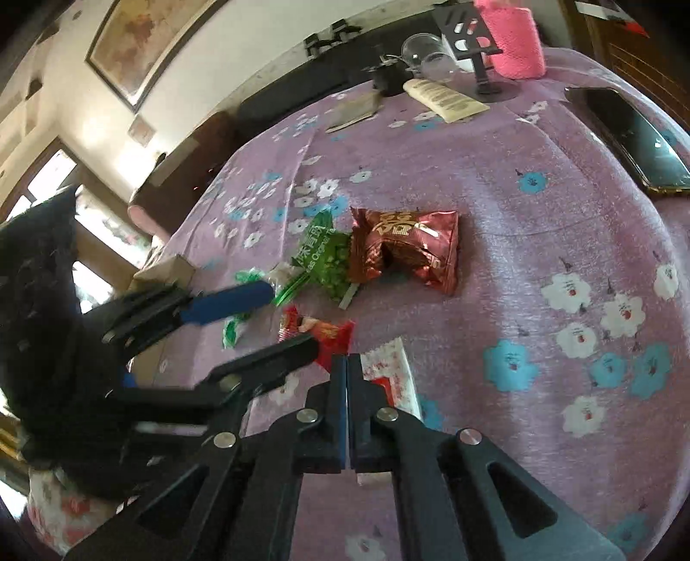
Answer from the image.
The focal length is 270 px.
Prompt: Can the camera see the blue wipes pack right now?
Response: no

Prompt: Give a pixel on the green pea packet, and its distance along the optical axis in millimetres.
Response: (327, 258), 164 millimetres

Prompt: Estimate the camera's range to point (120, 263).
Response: 2295 millimetres

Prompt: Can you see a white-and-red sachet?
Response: yes

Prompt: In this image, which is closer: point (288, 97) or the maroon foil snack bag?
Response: the maroon foil snack bag

